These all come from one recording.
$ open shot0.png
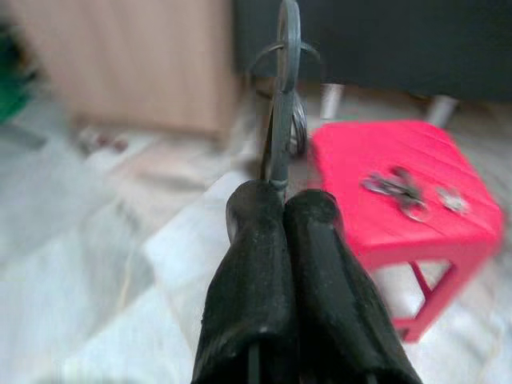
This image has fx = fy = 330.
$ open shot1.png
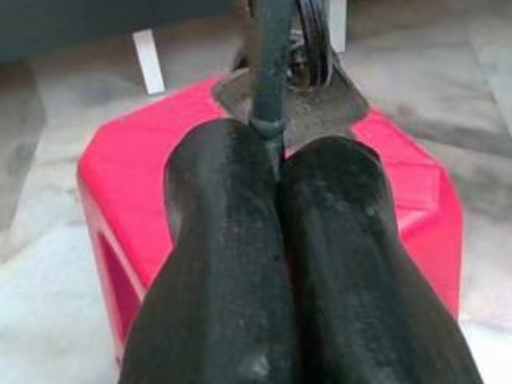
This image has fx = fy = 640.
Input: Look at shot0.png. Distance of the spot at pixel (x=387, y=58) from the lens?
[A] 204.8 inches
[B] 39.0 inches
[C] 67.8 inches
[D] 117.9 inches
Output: B
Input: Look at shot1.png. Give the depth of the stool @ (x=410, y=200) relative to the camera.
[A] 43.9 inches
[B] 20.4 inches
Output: B
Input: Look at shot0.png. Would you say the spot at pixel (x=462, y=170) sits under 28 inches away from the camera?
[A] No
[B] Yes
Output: B
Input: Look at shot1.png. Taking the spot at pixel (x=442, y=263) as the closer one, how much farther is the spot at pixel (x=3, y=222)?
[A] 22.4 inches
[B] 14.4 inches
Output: A
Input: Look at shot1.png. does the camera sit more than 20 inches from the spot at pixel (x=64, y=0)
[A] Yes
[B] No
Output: A
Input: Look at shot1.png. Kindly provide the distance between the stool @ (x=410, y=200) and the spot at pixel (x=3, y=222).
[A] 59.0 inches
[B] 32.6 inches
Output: B
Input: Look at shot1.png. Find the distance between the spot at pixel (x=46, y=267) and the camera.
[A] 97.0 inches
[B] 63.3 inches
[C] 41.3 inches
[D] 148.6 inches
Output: C
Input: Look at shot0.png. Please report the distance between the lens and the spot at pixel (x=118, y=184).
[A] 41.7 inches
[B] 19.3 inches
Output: A
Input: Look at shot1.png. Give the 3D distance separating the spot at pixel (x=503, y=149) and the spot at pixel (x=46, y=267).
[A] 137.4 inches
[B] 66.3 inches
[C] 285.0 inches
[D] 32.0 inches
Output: D
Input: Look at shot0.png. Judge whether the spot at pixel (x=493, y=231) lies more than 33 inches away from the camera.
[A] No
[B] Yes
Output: A
